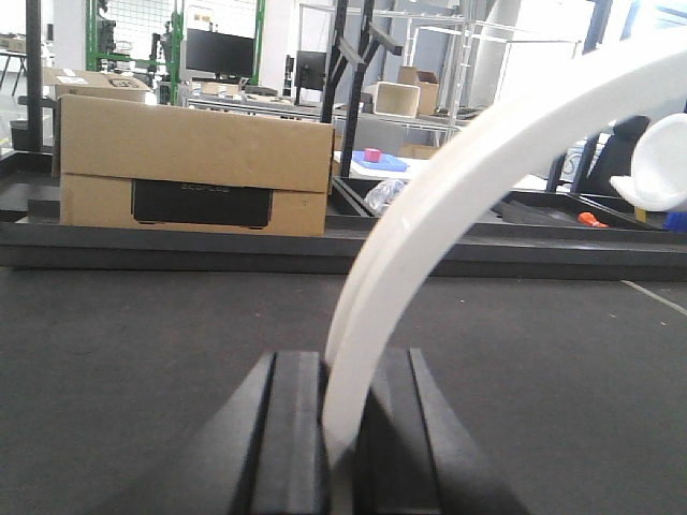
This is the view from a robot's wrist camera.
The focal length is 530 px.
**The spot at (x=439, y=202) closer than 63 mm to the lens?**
no

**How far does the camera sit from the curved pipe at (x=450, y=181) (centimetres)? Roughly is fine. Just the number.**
9

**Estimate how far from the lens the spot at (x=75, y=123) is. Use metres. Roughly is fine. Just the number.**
0.86

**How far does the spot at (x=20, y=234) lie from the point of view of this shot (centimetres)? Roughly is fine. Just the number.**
85

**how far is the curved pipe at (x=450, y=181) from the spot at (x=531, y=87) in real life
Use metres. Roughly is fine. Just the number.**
0.02

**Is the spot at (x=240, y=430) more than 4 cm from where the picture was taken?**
yes

